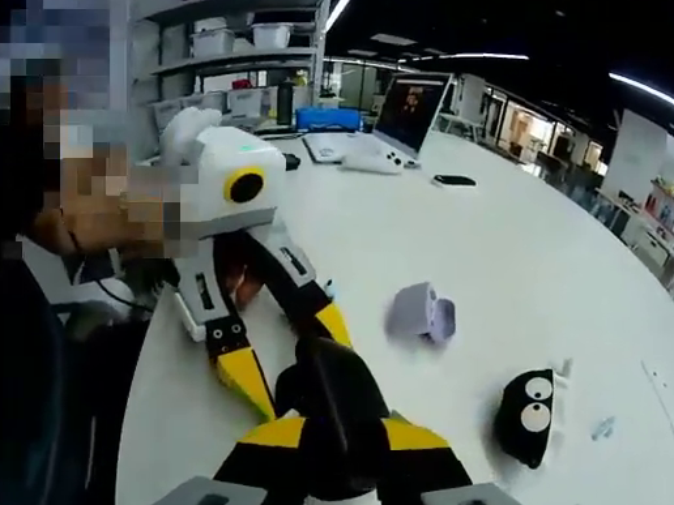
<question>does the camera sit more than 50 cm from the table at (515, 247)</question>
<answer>No.</answer>
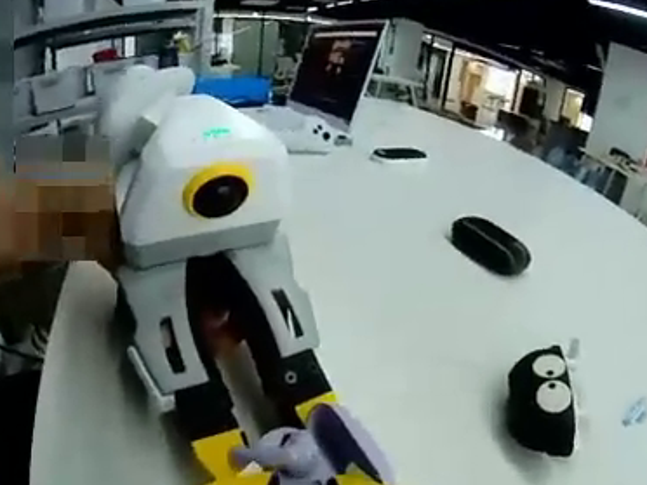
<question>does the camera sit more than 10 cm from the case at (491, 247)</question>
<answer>Yes.</answer>
